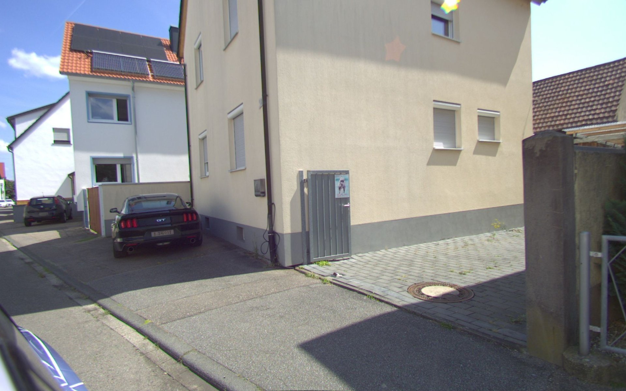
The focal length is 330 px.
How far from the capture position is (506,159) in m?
9.08

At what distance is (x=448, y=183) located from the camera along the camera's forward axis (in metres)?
7.75

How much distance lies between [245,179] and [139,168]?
10.9m

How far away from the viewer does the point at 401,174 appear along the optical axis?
6953 mm

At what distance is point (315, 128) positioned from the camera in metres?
5.82

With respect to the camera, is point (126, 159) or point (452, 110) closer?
point (452, 110)

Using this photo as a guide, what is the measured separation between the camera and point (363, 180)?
6.43m

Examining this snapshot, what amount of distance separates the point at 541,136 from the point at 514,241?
5414mm

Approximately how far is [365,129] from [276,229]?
8.54ft

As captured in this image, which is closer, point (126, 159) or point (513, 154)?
point (513, 154)

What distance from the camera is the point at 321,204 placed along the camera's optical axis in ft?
19.3

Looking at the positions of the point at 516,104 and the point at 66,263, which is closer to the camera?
the point at 66,263

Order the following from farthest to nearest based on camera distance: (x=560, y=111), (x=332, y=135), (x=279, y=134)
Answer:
1. (x=560, y=111)
2. (x=332, y=135)
3. (x=279, y=134)

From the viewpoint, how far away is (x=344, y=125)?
616 centimetres

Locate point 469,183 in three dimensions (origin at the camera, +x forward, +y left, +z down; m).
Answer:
(8.22, -4.09, -0.27)

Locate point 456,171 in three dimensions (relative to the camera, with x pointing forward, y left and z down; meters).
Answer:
(7.93, -3.63, -0.53)

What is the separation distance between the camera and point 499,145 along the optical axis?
29.2ft

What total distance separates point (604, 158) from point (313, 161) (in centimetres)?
1733

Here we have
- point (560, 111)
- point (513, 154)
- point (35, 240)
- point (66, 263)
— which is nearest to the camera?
point (66, 263)

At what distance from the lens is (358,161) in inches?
250

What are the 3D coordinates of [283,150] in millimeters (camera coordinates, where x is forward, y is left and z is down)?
(5503, 417, -721)

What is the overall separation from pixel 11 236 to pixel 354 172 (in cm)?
1392

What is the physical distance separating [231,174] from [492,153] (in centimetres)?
689
